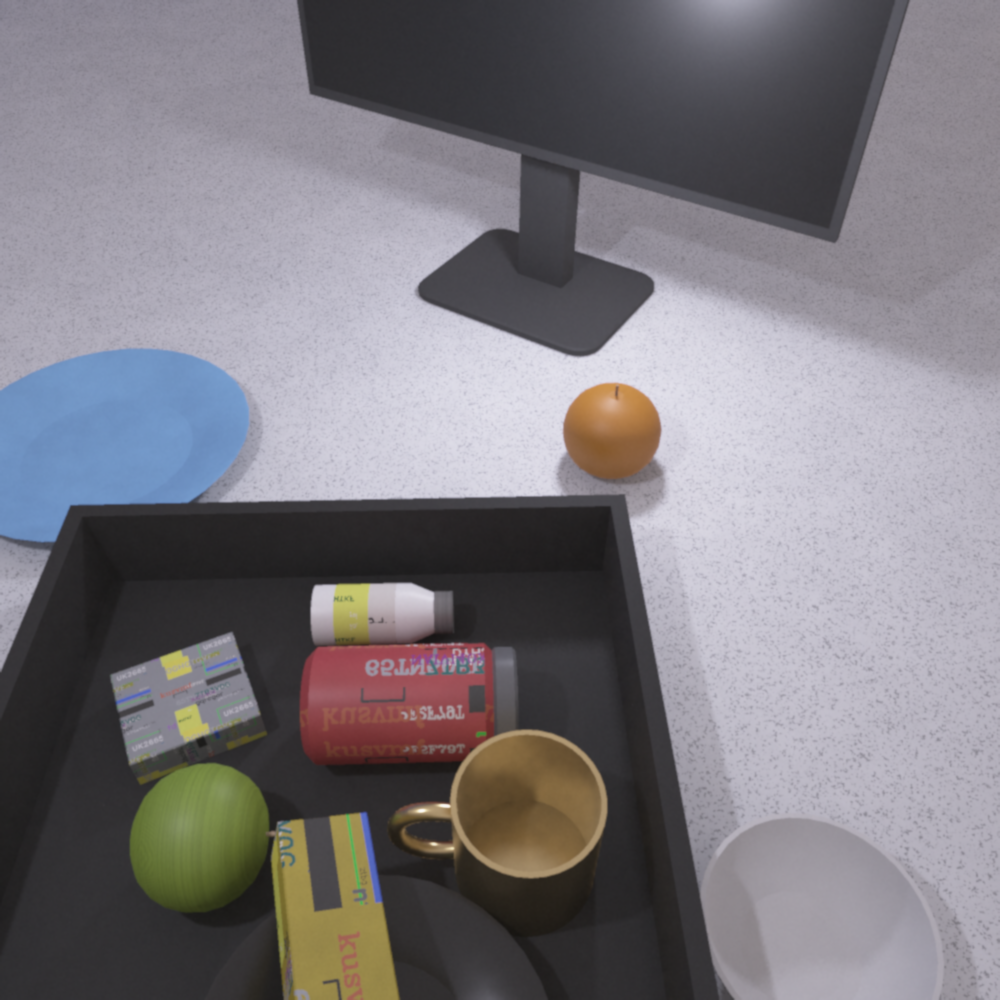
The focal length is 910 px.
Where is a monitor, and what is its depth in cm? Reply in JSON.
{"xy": [619, 114], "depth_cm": 80.8}
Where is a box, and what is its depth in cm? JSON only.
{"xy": [186, 707], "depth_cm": 58.7}
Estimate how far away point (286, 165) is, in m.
1.200
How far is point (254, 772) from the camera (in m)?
0.583
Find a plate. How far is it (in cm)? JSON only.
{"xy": [114, 435], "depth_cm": 81.1}
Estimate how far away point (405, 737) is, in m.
0.544
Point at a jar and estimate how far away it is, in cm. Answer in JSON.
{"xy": [406, 702], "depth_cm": 54.2}
